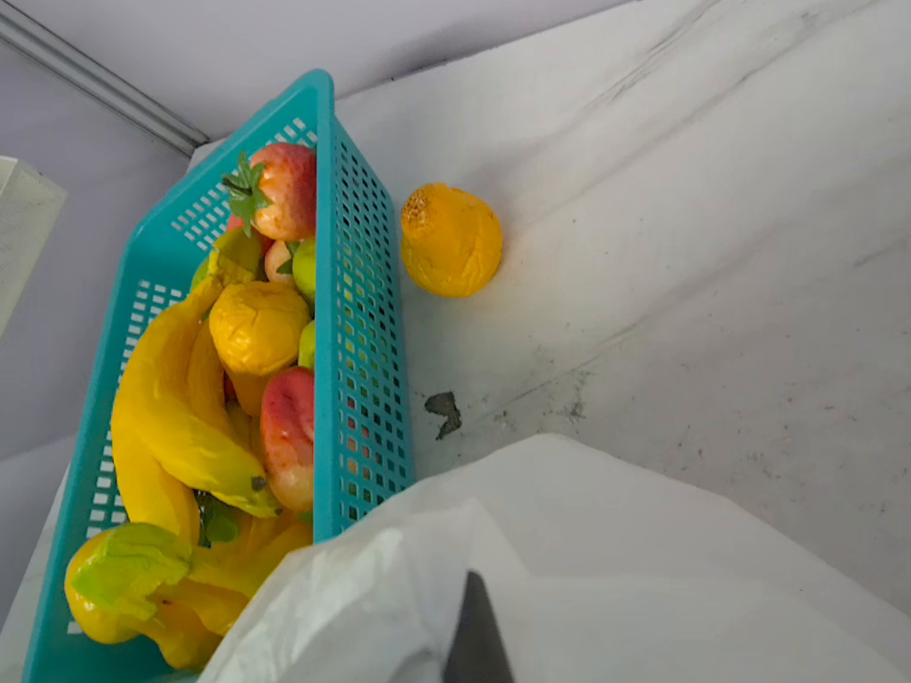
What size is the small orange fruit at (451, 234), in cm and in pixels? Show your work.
Actual size ≈ 6.4 cm
Endpoints: (451, 187), (451, 297)
Apparent size = 297 − 187 = 110 px
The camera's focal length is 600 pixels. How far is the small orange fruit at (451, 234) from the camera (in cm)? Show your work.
Depth = focal length × actual size ÷ apparent size = 600 × 6.4 ÷ 110 = 34.9 cm
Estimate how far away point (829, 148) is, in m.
0.29
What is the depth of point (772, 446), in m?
0.26
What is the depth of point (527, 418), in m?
0.33
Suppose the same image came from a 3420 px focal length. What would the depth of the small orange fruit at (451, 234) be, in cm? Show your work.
Depth = focal length × actual size ÷ apparent size = 3420 × 6.4 ÷ 110 = 199.0 cm
